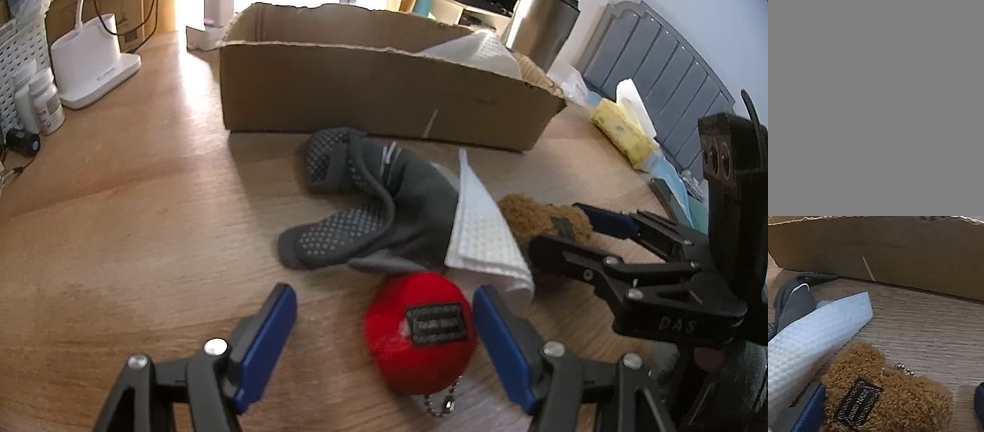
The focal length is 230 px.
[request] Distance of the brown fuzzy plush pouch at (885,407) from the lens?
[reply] Approx. 10.3cm.
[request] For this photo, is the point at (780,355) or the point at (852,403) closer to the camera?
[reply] The point at (852,403).
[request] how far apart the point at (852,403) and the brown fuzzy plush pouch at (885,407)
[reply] Approx. 1.7cm.
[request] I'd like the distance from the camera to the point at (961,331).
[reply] Approx. 15.1cm.
